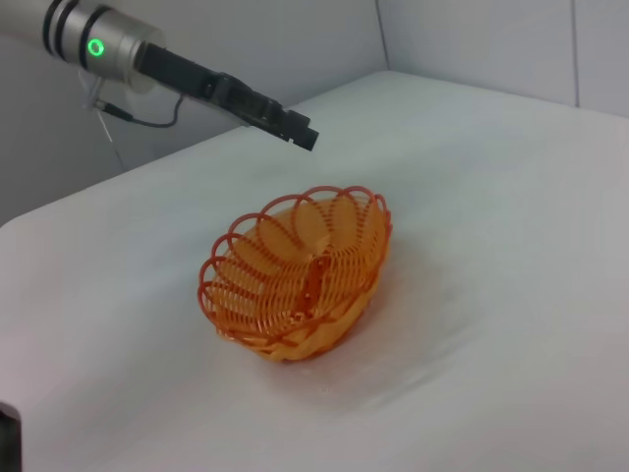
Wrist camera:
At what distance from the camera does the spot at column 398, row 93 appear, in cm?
It's 81.9 cm away.
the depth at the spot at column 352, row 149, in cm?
68.2 cm.
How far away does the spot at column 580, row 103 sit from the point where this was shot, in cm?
Estimated at 61.0 cm.
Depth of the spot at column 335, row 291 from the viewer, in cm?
Maybe 41.3 cm.
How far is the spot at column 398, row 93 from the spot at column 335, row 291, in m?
approx 0.479 m
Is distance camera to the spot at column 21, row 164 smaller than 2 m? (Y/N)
Y
